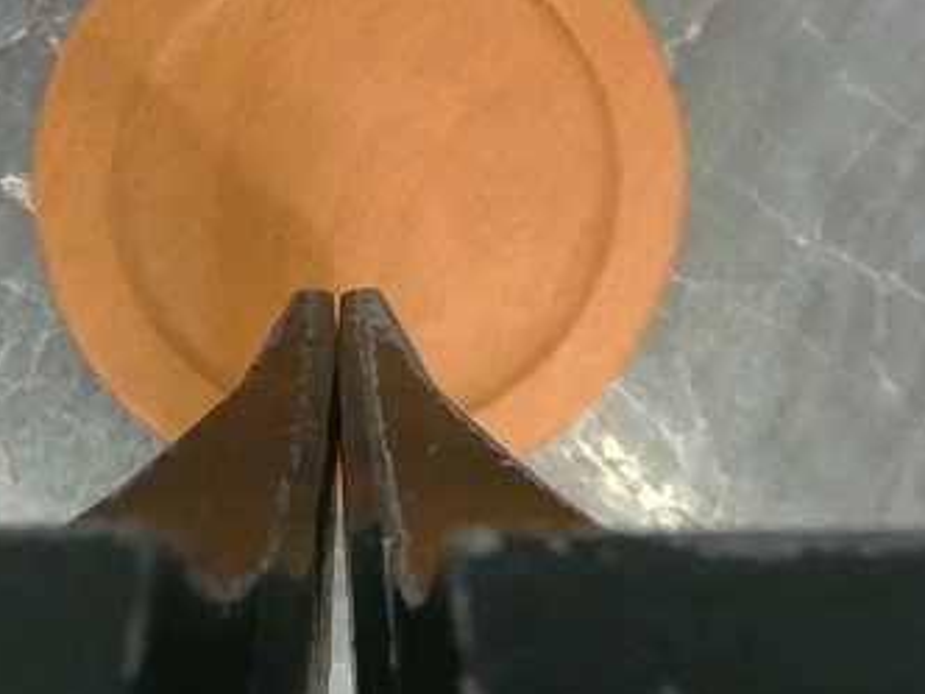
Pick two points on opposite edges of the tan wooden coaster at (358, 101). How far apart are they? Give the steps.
Real span ≈ 9.1 cm
Edge pixels: (36, 135), (687, 165)
Span in pixels = sqrt((687 - 36)^2 + (165 - 135)^2) = 652 px
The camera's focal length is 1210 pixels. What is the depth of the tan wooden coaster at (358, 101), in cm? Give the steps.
Depth = focal length * real span / span in pixels = 1210 * 9.1 / 652 = 16.9 cm
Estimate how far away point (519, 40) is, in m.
0.168
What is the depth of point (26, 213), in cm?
16.7
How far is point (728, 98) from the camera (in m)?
0.177
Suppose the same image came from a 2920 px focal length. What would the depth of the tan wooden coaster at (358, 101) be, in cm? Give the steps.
Depth = focal length * real span / span in pixels = 2920 * 9.1 / 652 = 40.8 cm
